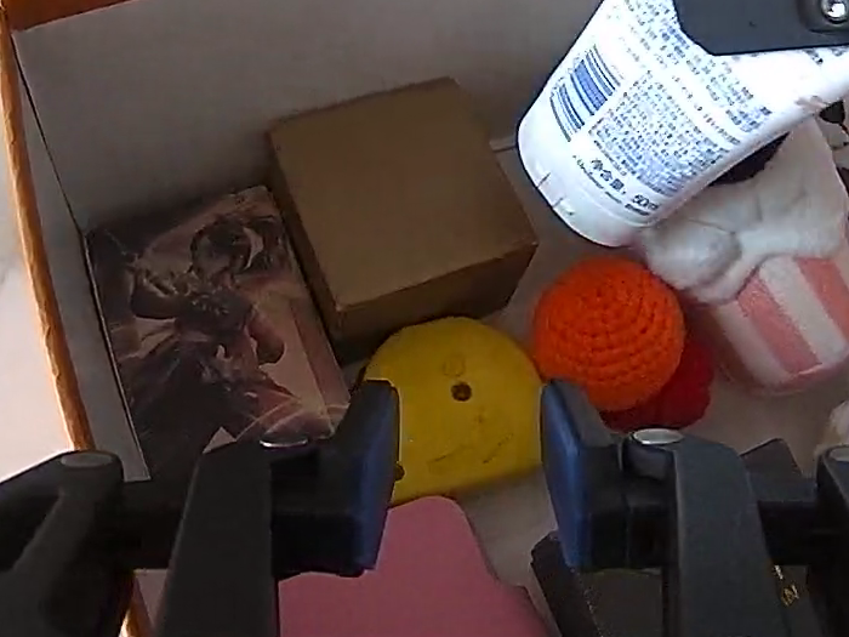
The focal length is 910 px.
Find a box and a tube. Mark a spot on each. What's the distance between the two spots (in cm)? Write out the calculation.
Box: pixel (409, 225), depth: about 23.6 cm
Tube: pixel (638, 115), depth: about 19.0 cm
Offset in the image plane: about 5.7 cm
Depth offset = 23.6 - 19.0 = 4.6 cm
Total distance = sqrt(offset in the image plane^2 + depth offset^2) = sqrt(5.7^2 + 4.6^2) = 7.3 cm
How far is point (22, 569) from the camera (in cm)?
6.9
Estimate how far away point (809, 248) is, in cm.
23.6
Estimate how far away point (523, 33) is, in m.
0.261
